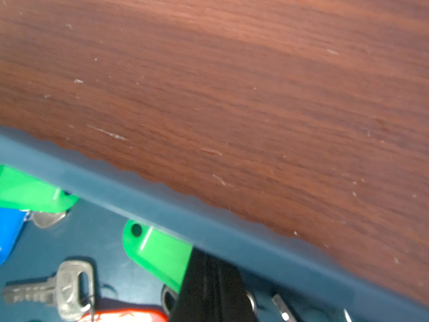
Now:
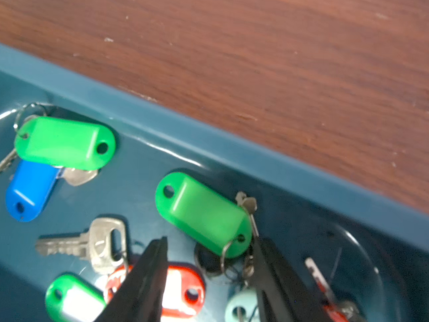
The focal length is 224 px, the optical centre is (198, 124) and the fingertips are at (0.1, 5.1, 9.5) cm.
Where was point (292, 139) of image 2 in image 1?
[255, 172]
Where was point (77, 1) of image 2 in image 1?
[49, 45]
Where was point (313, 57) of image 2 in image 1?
[271, 91]
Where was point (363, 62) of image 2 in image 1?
[318, 95]
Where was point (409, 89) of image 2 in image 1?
[363, 119]
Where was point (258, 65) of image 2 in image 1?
[220, 101]
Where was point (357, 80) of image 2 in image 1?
[313, 112]
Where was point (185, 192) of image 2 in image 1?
[151, 231]
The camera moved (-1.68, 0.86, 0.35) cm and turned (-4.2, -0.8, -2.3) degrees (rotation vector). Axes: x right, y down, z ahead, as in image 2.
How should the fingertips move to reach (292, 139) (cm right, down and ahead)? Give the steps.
Match in image 1: (255, 172)
Lens distortion: small
Without the rotation = (255, 172) rotated by (4.2, 0.8, 2.3) degrees = (256, 157)
Parallax in x = 256 - 292 = -36 px
Pixels from centre = 256 - 198 = 58 px
Depth = (focal length * move right - pixels from centre * move ahead) / parallax = (224 * (-1.68) - 58 * 0.35) / (-36) = (-376.32 - 20.3) / (-36) = -396.62 / (-36) = 11.0 cm
Right of the camera = (x - centre x) * depth / focal length = (292 - 198) * 11.0 / 224 = 4.6 cm
Down from the camera = (y - centre y) * depth / focal length = (139 - 124) * 11.0 / 224 = 0.7 cm
From the fingertips = (right, down, depth) - fingertips = (4.6, 0.7, 11.0) - (0.1, 5.1, 9.5) = (4.5, -4.4, 1.5) cm
Between the fingers? no
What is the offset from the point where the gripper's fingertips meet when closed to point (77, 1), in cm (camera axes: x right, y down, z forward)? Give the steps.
Match in image 1: (49, 45)
Lens distortion: small
Without the rotation = (49, 45) rotated by (4.2, 0.8, 2.3) degrees = (53, 21)
Parallax in x = 53 - 77 = -24 px
Pixels from centre = 53 - 198 = -145 px
Depth = (focal length * move right - pixels from centre * move ahead) / parallax = (224 * (-1.68) - (-145) * 0.35) / (-24) = (-376.32 - (-50.75)) / (-24) = -325.57 / (-24) = 13.6 cm
Right of the camera: about -7.5 cm
Down from the camera: about -7.1 cm
From the fingertips = (right, down, depth) - fingertips = (-7.5, -7.1, 13.6) - (0.1, 5.1, 9.5) = (-7.6, -12.2, 4.1) cm
Between the fingers? no
